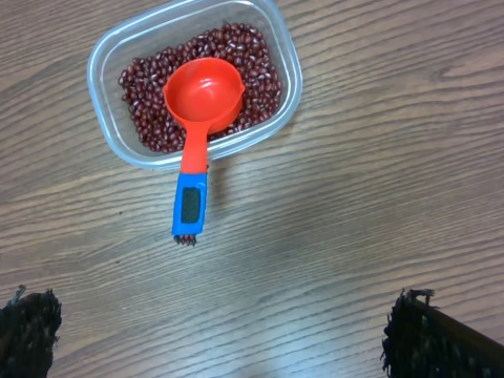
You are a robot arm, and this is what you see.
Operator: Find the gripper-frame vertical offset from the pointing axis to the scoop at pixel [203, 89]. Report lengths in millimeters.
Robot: It's 25 millimeters up in the gripper's frame.
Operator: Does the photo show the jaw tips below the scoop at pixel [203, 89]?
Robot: Yes.
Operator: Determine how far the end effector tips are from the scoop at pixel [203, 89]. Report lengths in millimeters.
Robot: Roughly 234 millimeters.
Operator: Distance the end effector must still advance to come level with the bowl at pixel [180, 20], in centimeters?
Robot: About 22.5 centimeters along the axis.
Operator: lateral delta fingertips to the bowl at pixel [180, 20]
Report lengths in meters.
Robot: From here, 0.039 meters left.
